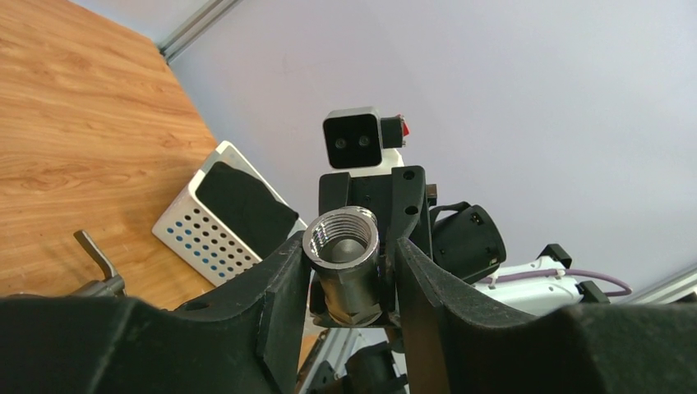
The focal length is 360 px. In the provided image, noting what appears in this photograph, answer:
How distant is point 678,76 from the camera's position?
67.0cm

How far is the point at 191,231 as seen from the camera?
0.441m

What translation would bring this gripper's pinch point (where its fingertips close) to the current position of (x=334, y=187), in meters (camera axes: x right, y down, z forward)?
(-0.012, -0.027, 0.087)

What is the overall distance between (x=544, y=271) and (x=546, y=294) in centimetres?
3.0

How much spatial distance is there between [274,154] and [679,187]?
2.755ft

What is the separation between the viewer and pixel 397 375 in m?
0.468

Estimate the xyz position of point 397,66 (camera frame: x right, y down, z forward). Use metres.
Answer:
(0.091, -0.287, 0.755)

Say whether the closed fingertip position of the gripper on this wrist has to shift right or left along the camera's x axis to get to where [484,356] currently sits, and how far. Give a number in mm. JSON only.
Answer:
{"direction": "right", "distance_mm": 19}

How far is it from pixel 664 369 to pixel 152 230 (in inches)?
19.58

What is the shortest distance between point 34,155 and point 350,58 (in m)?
0.581

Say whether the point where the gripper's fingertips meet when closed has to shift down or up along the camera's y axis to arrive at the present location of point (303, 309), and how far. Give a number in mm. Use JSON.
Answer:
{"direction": "down", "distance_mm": 19}

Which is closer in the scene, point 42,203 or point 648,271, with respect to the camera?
point 42,203

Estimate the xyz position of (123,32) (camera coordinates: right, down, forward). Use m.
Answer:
(-0.443, -0.323, 0.672)

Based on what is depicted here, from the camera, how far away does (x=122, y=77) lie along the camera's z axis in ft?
1.910

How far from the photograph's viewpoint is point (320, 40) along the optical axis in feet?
2.542

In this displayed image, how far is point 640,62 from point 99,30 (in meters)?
0.994

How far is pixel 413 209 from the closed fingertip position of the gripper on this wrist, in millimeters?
73

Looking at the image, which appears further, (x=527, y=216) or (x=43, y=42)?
(x=527, y=216)

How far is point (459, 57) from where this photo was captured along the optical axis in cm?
73.3

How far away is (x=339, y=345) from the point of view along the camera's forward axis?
0.688 m

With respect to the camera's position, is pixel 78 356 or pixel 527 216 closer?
pixel 78 356

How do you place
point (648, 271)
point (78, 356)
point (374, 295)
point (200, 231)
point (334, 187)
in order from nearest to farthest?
point (78, 356) < point (374, 295) < point (334, 187) < point (200, 231) < point (648, 271)

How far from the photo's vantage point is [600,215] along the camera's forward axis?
2.368 ft

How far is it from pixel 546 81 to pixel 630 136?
19.7cm

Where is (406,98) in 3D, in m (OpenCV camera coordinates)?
(0.110, -0.218, 0.759)

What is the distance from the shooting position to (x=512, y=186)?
2.440ft

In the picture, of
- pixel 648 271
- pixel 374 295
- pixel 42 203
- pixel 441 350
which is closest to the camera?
pixel 441 350
